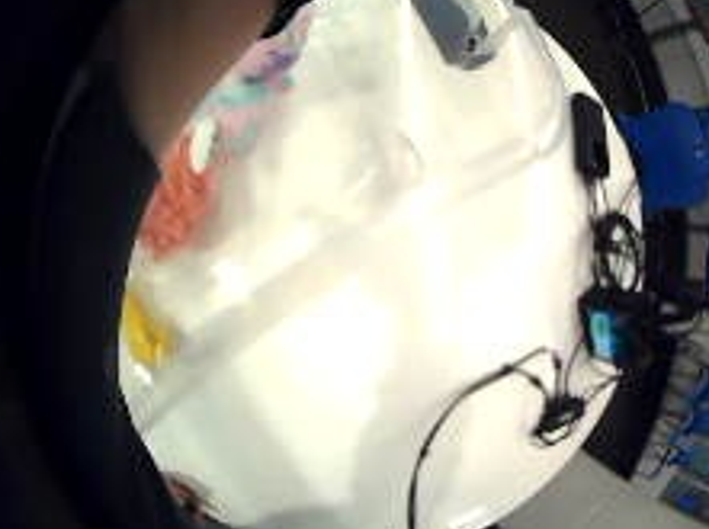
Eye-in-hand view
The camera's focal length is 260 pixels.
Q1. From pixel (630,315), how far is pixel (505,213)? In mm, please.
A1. about 235 mm

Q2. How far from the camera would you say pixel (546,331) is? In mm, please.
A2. about 287 mm

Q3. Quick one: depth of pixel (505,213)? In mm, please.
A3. about 264 mm

